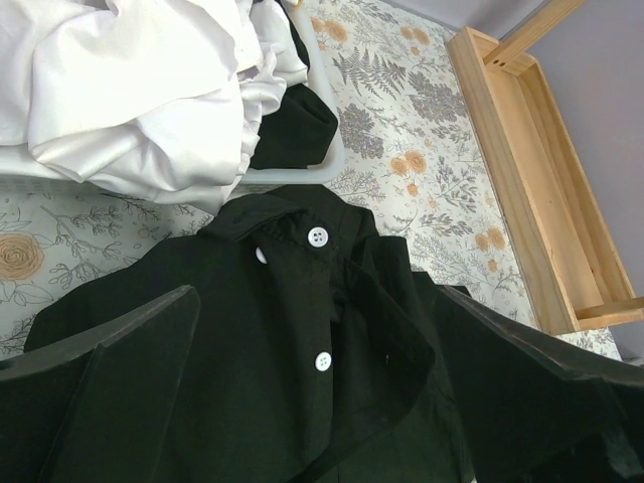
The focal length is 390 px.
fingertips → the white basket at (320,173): 20.9 cm
